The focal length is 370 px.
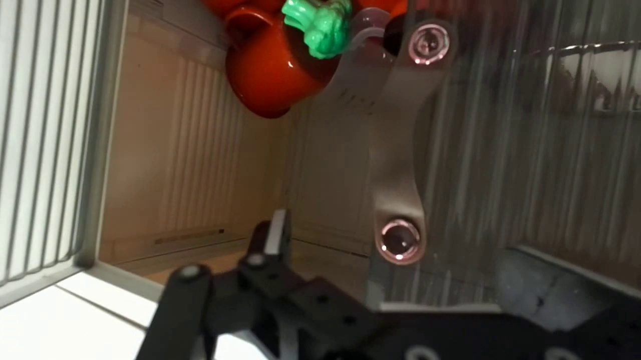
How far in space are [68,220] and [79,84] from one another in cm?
8.4

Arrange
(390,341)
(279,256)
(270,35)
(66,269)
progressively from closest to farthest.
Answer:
(390,341) < (279,256) < (66,269) < (270,35)

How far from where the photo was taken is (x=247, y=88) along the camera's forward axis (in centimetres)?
36.2

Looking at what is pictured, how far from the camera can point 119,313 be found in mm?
216

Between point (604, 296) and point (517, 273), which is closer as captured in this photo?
point (604, 296)

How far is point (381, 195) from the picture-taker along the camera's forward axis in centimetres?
14.5

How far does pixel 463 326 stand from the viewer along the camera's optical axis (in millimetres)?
90

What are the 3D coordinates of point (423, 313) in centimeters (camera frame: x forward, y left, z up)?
(9.6, -2.6, -3.4)

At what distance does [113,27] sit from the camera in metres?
0.239

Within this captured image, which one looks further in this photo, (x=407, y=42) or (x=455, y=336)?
(x=407, y=42)

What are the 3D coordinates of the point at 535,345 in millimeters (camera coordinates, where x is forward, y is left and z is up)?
(76, -44, -34)

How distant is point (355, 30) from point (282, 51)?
67mm

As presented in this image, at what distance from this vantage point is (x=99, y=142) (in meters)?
0.243

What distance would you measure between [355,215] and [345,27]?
0.215 meters

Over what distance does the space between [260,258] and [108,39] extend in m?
0.209

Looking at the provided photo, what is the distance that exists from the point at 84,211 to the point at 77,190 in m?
0.016

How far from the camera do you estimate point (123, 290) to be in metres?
0.216

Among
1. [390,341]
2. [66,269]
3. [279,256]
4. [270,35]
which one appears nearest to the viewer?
[390,341]

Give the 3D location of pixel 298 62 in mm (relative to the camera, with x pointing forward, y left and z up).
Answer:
(332, 22, 108)

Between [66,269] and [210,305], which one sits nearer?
[210,305]

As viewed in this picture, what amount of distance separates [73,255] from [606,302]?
0.272 metres

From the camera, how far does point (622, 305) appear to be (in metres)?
0.112

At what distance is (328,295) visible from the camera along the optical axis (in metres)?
0.091
